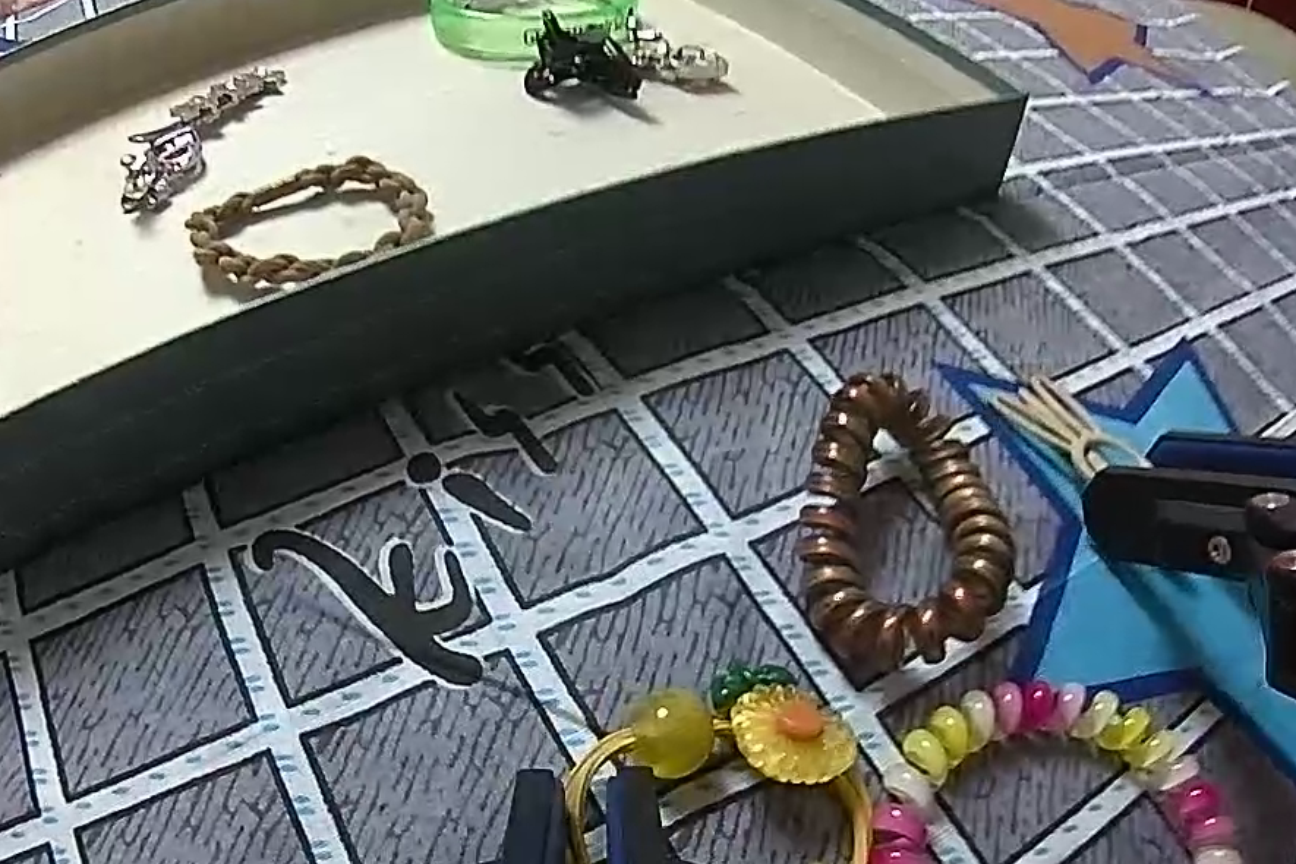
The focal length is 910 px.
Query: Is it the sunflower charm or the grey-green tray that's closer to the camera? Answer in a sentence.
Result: The sunflower charm is in front.
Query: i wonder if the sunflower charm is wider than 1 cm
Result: yes
